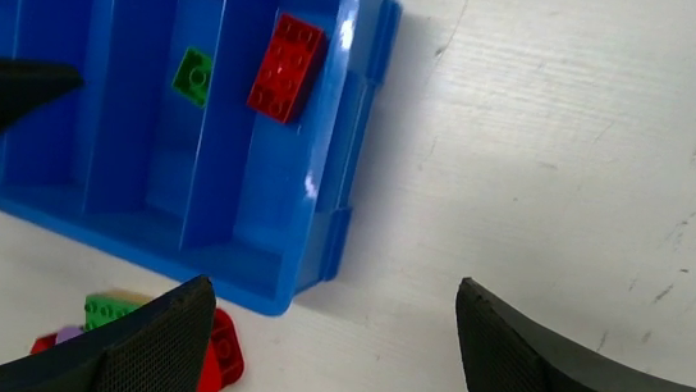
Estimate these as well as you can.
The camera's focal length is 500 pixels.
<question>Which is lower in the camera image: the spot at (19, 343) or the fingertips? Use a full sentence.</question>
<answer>The spot at (19, 343) is lower in the camera image.</answer>
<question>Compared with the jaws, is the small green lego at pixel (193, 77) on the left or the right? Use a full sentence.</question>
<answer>The side of the gripper that the small green lego at pixel (193, 77) is on is the left.</answer>
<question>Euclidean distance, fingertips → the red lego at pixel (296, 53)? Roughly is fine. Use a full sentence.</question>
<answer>Measured from the fingertips, the red lego at pixel (296, 53) is 21 cm away.</answer>
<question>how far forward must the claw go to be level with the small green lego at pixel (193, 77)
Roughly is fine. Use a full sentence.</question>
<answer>The approach depth from the fingertips to the small green lego at pixel (193, 77) is about 22 cm.</answer>
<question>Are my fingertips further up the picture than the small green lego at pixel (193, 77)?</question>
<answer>No.</answer>
